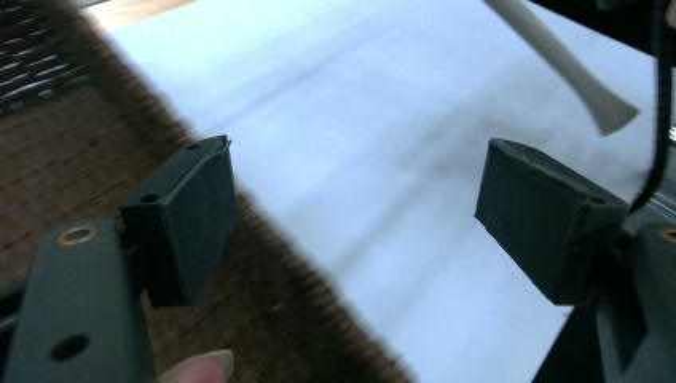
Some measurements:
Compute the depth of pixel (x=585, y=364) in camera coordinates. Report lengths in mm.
231 mm.
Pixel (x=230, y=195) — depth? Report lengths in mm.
103 mm.
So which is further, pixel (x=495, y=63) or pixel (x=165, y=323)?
Pixel (x=495, y=63).
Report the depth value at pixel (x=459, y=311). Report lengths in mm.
243 mm.
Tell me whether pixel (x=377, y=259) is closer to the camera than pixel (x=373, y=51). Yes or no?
Yes.
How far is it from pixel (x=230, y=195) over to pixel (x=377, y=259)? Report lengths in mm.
174 mm.
